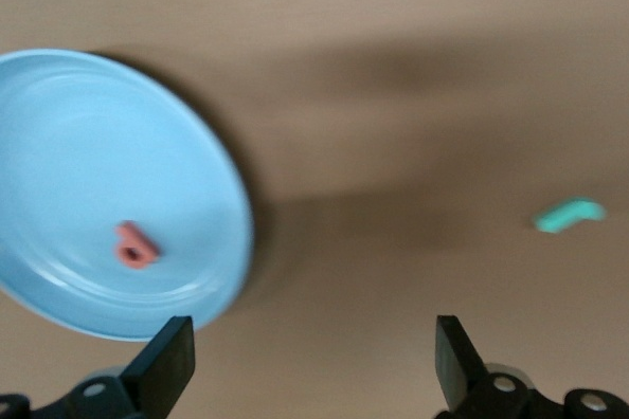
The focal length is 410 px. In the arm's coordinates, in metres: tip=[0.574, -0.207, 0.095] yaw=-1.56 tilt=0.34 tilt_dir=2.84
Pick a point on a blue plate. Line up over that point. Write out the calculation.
Blue plate: pixel (64, 144)
Where the gripper would land: (343, 203)
Offset right in the picture ≈ -0.175 m
Offset up in the picture ≈ 0.038 m
Picture right, in the arm's axes = (cos(yaw), sin(yaw)) = (cos(-1.56), sin(-1.56)) = (0.011, -1.000)
Picture up, in the arm's axes = (-sin(yaw), cos(yaw)) = (1.000, 0.011)
Move = offset right × picture right + offset up × picture up = -0.175 × (0.011, -1.000) + 0.038 × (1.000, 0.011) = (0.036, 0.175) m
Goal = tip + move = (0.574, -0.207) + (0.036, 0.175) = (0.610, -0.032) m
Distance to move = √(0.036² + 0.175²) = 0.179 m
Already lined up (within 0.02 m)? 0.179 ≥ 0.02, so no
